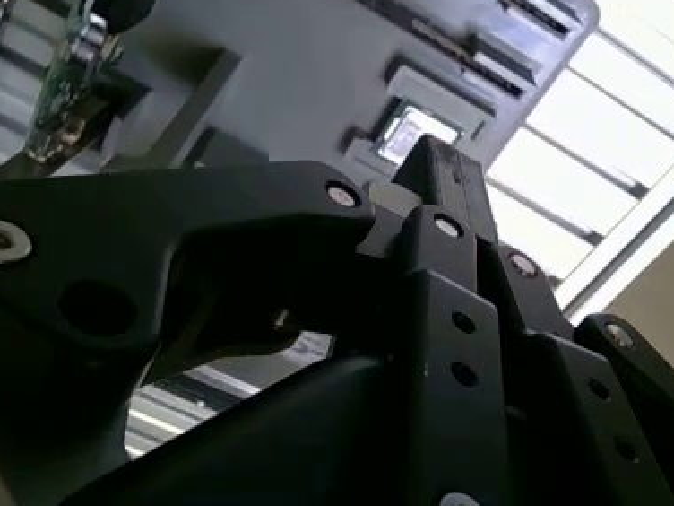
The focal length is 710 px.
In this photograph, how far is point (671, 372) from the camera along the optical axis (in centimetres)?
10.8

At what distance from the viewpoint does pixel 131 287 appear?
76 mm

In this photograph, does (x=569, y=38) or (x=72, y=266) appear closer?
(x=72, y=266)

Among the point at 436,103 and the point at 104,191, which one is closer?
the point at 104,191

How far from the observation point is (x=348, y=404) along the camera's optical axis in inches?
3.19

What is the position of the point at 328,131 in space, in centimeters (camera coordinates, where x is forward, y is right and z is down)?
(37.9, -0.4, -6.5)

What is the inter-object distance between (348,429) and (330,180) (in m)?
0.048

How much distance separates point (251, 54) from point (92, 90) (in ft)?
0.262

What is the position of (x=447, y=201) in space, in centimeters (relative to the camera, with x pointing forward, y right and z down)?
(13.3, 2.1, -1.0)

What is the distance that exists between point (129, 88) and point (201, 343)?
30.5 cm

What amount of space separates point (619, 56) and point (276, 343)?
0.305m

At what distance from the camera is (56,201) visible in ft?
0.272

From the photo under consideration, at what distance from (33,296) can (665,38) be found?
1.147 feet

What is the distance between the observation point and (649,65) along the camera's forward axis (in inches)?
13.63

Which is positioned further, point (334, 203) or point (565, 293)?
point (565, 293)

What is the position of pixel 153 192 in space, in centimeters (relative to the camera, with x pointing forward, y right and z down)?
(9.2, -2.3, -0.8)

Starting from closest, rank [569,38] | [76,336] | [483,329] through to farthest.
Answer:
1. [76,336]
2. [483,329]
3. [569,38]

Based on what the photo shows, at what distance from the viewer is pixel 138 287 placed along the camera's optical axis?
0.077m

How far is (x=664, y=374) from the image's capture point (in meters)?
0.107

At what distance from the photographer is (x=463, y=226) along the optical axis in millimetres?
122

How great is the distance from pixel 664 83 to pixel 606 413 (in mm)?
319

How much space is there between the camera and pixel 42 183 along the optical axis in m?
0.084

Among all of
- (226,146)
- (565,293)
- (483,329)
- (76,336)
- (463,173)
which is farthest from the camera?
(565,293)
